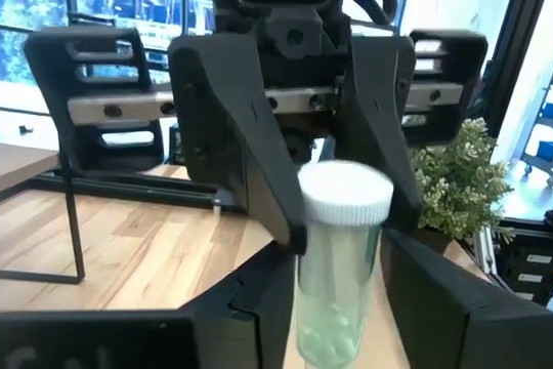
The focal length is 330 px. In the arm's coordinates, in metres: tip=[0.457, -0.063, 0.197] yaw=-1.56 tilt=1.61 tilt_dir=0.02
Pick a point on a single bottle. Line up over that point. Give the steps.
Single bottle: pixel (339, 268)
Going straight down, the gripper lands at: (337, 245)
Gap right in the image ≈ 0.000 m
Gap up in the image ≈ -0.017 m
Image right, in the arm's axes = (cos(yaw), sin(yaw)) = (cos(-1.56), sin(-1.56)) = (0.011, -1.000)
Image up, in the arm's axes = (-sin(yaw), cos(yaw)) = (1.000, 0.011)
Move = gap right × image right + gap up × image up = 0.000 × (0.011, -1.000) + (-0.017) × (1.000, 0.011) = (-0.017, 0.000) m
Goal = tip + move = (0.457, -0.063) + (-0.017, 0.000) = (0.440, -0.063) m
Length of the move = √((-0.017)² + 0.000²) = 0.017 m
Lined up already (within 0.02 m)? 0.017 < 0.02, so yes
